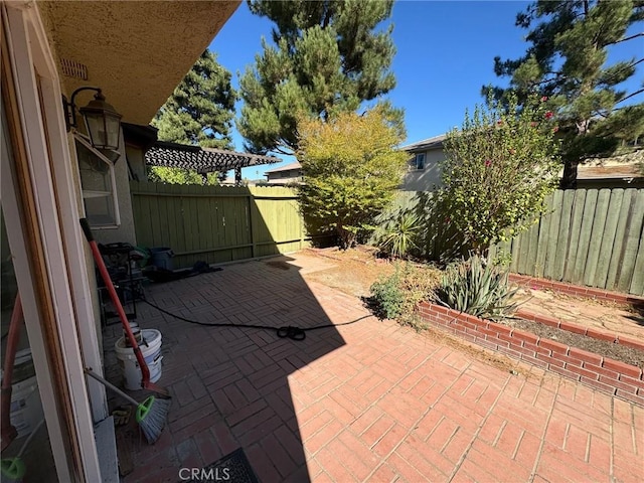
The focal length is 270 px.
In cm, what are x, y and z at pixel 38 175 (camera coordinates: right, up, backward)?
(-114, 27, -110)

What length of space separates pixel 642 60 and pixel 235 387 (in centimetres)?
1151

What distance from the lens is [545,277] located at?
189 inches

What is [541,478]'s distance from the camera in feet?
5.07

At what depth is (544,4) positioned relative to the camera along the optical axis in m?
7.91

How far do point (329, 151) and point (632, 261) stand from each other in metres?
5.62

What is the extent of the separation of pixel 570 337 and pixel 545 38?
30.6 ft

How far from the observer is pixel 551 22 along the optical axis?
7762 mm

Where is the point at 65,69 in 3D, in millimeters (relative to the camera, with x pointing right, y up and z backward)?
(-2190, 1467, -2324)

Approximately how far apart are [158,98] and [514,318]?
16.0ft

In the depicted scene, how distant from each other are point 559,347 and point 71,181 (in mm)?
4040

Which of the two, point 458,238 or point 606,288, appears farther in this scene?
point 458,238

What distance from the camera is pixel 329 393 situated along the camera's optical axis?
218 cm

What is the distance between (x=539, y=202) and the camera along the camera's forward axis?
4391 millimetres

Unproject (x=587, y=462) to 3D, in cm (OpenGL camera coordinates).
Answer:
(161, -134, -165)

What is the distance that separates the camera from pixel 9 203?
2.88 feet

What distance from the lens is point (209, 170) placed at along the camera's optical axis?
13094 mm

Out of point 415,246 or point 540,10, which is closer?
point 415,246

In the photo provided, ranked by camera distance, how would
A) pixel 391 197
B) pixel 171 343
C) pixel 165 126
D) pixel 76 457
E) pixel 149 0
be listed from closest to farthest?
1. pixel 76 457
2. pixel 149 0
3. pixel 171 343
4. pixel 391 197
5. pixel 165 126

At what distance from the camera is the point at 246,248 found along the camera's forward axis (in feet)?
22.4

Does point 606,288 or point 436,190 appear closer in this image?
point 606,288

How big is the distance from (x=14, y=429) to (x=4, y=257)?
1.94 feet

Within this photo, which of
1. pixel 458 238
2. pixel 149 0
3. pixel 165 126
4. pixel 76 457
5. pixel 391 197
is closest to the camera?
pixel 76 457
